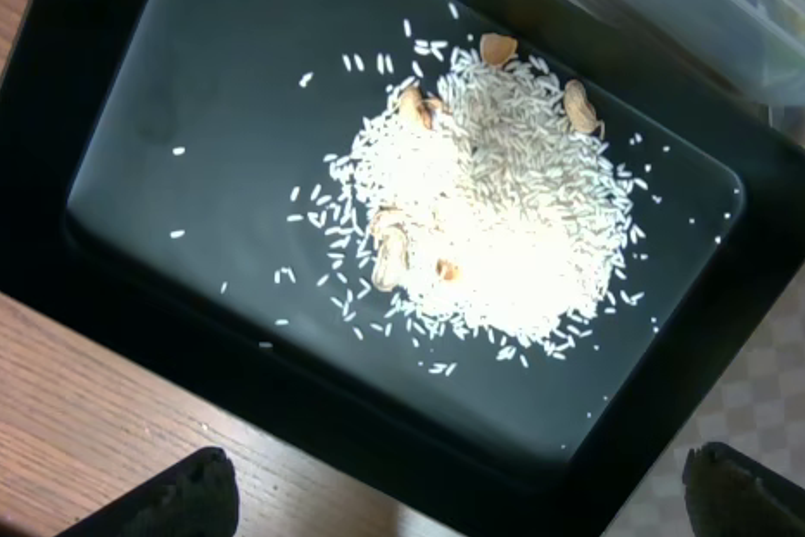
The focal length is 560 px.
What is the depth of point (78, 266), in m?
0.237
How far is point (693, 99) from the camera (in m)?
0.196
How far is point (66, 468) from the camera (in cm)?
26.5
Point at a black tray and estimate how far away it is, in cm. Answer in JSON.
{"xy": [512, 448], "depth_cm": 25.6}
